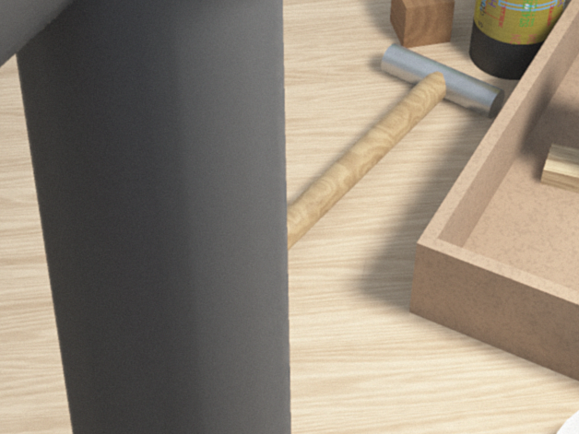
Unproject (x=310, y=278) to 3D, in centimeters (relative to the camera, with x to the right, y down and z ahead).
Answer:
(1.6, 4.6, 82.0)

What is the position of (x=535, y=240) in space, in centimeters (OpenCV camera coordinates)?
(18.9, 1.8, 84.1)

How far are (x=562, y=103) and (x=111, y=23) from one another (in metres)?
0.734

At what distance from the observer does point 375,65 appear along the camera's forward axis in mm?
996

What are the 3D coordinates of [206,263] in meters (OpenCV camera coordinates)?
(-0.024, 0.014, 0.316)

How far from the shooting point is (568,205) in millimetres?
866

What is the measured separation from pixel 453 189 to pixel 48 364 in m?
0.313

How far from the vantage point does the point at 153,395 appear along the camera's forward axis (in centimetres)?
33.5

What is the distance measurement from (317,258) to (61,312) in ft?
1.649

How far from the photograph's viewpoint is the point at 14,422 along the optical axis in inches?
28.90

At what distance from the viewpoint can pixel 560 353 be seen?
0.744m

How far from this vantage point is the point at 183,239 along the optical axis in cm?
30.9

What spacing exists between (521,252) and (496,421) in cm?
15.3

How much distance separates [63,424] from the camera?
73.3 cm

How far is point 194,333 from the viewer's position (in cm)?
32.5

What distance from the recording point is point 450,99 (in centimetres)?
95.0
